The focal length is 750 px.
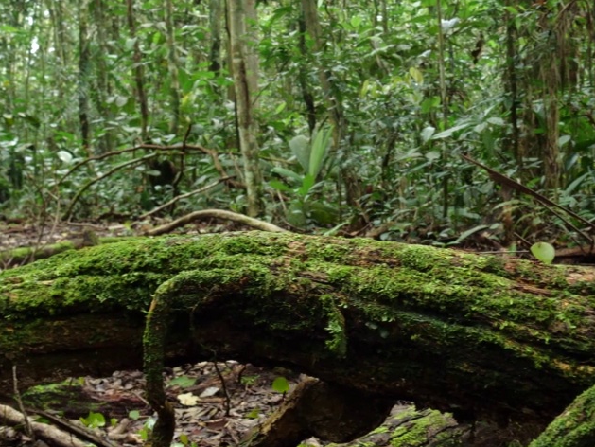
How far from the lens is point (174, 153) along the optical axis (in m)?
5.73

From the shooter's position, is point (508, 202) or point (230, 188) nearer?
point (508, 202)

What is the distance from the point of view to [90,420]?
8.17ft

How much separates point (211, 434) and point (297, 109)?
4213mm

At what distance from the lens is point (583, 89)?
14.0 feet

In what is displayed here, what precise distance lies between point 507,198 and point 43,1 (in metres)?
11.6

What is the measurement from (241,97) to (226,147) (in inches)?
90.0

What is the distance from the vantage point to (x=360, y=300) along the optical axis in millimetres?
1778

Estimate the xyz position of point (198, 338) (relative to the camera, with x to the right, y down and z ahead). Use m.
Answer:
(-0.25, 0.29, 1.91)

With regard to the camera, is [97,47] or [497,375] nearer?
[497,375]

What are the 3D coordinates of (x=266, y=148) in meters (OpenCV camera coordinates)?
(-0.25, -0.61, 6.04)

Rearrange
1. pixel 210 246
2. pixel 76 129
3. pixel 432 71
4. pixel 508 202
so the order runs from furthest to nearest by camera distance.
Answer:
pixel 76 129
pixel 432 71
pixel 508 202
pixel 210 246

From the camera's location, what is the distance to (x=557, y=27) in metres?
3.80

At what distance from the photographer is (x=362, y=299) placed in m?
1.78

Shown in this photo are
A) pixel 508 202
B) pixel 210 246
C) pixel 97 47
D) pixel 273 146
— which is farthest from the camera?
pixel 97 47

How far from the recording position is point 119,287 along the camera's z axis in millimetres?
1994

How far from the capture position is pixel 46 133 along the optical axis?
938 cm

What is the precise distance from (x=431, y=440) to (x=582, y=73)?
9.31ft

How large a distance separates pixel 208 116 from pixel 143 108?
2.55 feet

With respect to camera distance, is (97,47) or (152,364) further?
(97,47)

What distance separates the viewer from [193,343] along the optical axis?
1.93 metres

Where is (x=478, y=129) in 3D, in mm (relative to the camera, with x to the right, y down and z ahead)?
(922, -481, 3838)

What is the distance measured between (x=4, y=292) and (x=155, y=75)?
5.91 meters
